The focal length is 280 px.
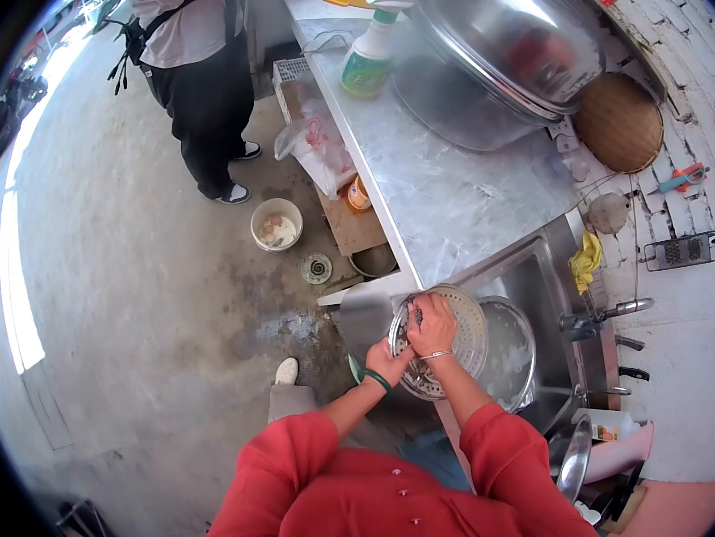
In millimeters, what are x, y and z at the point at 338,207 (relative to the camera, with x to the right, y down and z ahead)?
(-65, -205, 910)

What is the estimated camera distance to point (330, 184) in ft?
2.420

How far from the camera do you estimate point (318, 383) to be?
1.203 m

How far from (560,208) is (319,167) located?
64.9cm

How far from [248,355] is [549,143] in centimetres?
137.0

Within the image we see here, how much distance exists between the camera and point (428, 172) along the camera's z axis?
403mm

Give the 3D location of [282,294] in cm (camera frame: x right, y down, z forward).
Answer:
(-34.5, 11.6, 121.5)

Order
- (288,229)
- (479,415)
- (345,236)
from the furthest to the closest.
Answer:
(288,229) → (345,236) → (479,415)

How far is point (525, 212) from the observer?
464 millimetres

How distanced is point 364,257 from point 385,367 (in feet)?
2.567

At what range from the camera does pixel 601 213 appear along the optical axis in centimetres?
46.2

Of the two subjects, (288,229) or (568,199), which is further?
(288,229)

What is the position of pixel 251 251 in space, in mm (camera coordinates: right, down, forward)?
(-504, -77, 1228)

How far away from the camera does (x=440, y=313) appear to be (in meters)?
0.452

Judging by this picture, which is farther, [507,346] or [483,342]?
[507,346]

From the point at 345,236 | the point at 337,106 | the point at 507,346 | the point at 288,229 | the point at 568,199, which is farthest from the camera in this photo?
the point at 288,229

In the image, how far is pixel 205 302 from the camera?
1.091 m

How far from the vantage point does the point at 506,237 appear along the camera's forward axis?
0.428 meters

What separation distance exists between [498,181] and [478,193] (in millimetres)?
72

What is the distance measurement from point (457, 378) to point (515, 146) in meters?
0.501

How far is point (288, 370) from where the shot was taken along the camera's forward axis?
1.120 meters

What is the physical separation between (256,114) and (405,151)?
4.057 feet

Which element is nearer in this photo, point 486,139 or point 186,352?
point 486,139
